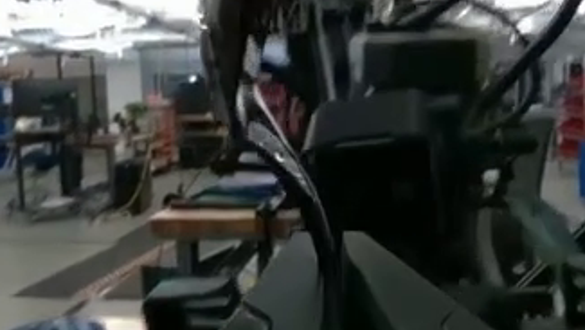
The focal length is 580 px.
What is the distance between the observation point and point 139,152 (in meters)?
5.784

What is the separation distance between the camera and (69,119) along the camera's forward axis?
224.37 inches

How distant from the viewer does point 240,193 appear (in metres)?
1.932

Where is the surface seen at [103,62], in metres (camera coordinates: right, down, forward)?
(-1.875, -1.018, 5.764)

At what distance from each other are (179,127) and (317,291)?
5876mm

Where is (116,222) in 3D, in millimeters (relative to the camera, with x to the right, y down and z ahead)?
(-1588, 519, 5244)

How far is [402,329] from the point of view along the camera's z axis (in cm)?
6.9

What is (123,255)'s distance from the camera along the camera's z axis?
4.340 metres

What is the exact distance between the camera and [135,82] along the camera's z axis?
5814 millimetres

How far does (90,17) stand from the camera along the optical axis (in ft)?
17.869

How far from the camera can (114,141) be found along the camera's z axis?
5720 mm

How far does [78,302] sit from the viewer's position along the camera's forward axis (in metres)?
3.395

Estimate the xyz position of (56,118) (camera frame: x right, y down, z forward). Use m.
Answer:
(-2.311, -0.459, 5.689)

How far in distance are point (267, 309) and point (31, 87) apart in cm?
613.9
